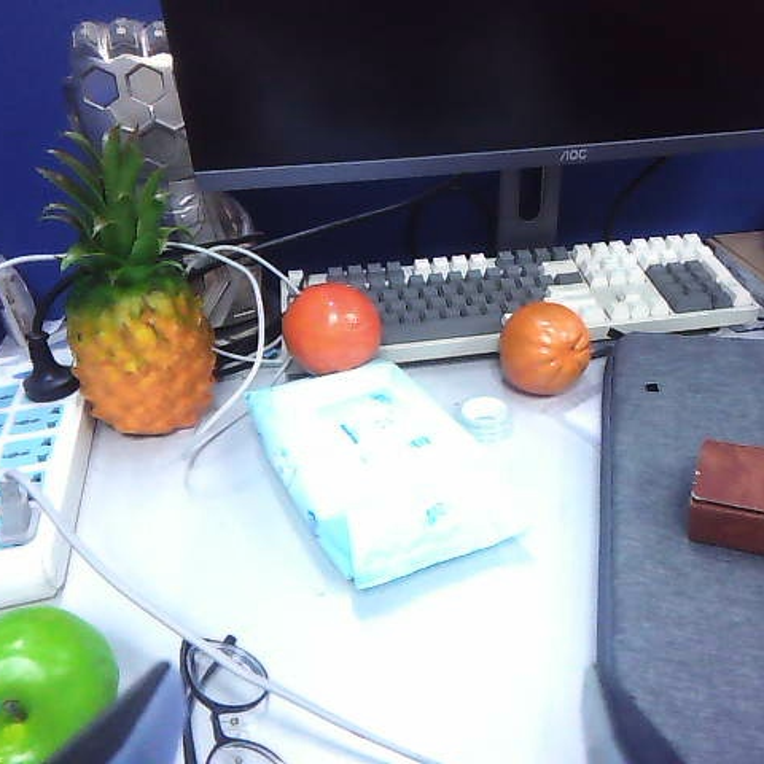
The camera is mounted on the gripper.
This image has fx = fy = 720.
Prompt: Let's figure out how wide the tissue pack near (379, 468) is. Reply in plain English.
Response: The breadth of the tissue pack near (379, 468) is about 12.6 centimetres.

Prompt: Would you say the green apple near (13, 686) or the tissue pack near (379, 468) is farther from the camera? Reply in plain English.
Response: Of the green apple near (13, 686) and the tissue pack near (379, 468), the camera is farther from the tissue pack.

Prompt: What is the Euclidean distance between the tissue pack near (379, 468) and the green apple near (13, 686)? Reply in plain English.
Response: As the crow flies, the tissue pack near (379, 468) to the green apple near (13, 686) is 22.0 centimetres.

